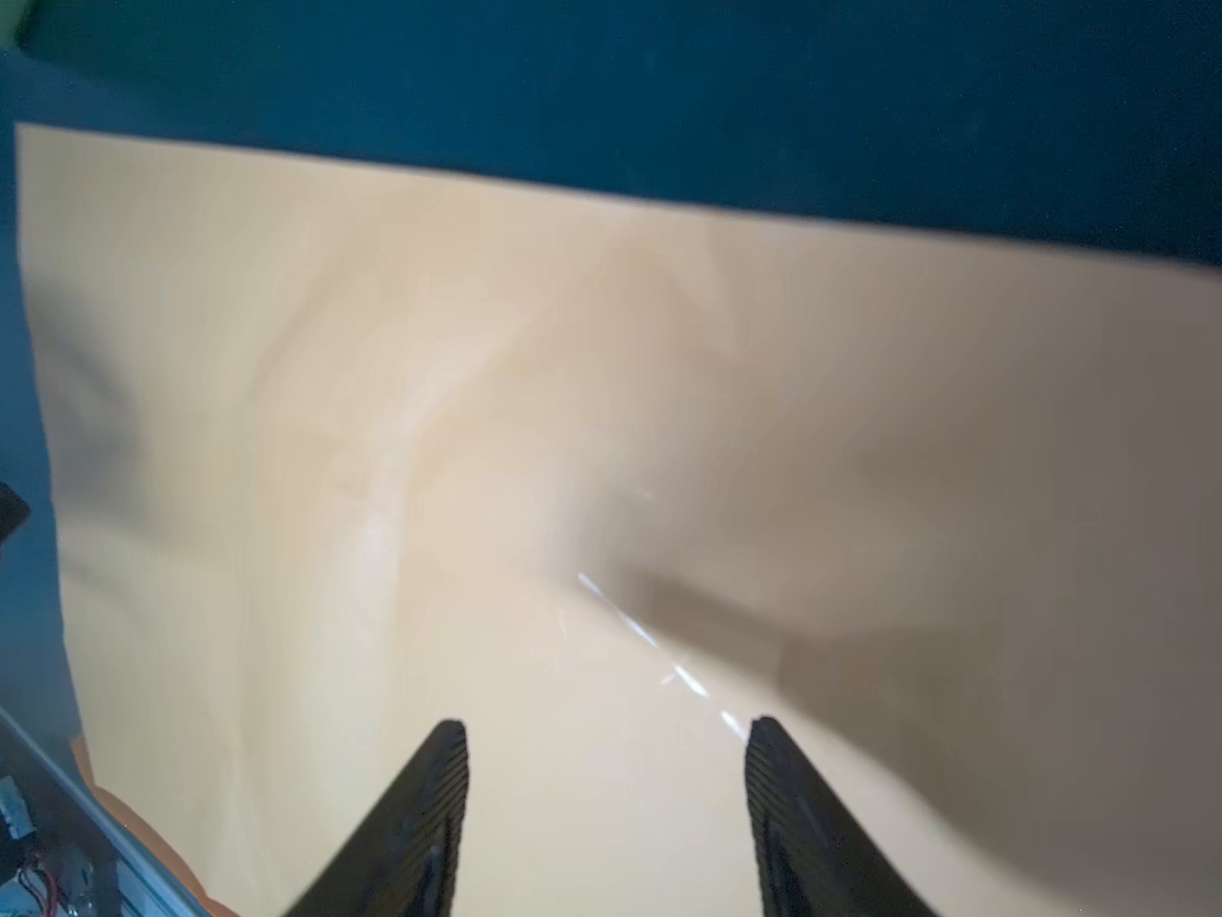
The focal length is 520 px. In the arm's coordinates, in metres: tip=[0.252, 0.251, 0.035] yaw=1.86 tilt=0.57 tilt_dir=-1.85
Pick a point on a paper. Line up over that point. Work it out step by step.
Paper: pixel (592, 474)
Going straight down, the gripper lands at: (651, 669)
Gap right in the image: about -0.014 m
Gap up in the image: about 0.042 m
Image right, in the arm's axes = (cos(yaw), sin(yaw)) = (cos(1.86), sin(1.86)) = (-0.285, 0.958)
Image up, in the arm's axes = (-sin(yaw), cos(yaw)) = (-0.958, -0.285)
Move = gap right * image right + gap up * image up = -0.014 * (-0.285, 0.958) + 0.042 * (-0.958, -0.285) = (-0.036, -0.025) m
Goal = tip + move = (0.252, 0.251) + (-0.036, -0.025) = (0.216, 0.226) m
Length of the move = sqrt((-0.036)^2 + (-0.025)^2) = 0.044 m
Lined up already (within 0.02 m)? 0.044 >= 0.02, so no
